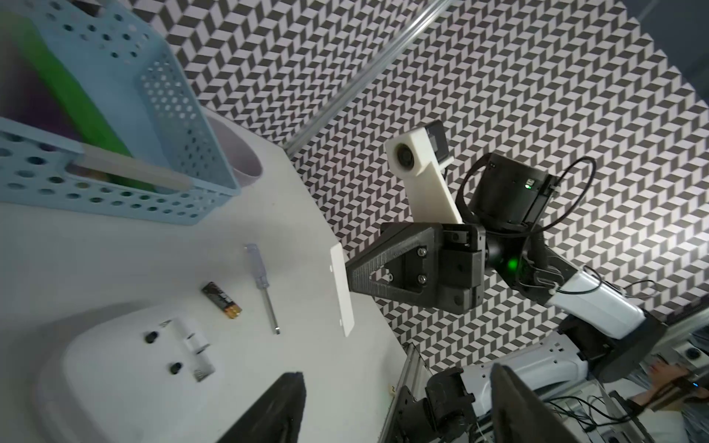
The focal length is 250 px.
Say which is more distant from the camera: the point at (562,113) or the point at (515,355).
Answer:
the point at (562,113)
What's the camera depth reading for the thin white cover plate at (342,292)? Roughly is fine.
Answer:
17 cm
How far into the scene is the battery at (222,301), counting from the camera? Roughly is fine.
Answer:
31 cm
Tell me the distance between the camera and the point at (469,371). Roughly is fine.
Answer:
43 cm
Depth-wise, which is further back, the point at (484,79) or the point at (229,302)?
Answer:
the point at (484,79)
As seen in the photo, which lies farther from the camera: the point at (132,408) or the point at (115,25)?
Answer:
the point at (115,25)
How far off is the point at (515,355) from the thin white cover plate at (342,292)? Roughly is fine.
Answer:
39 cm
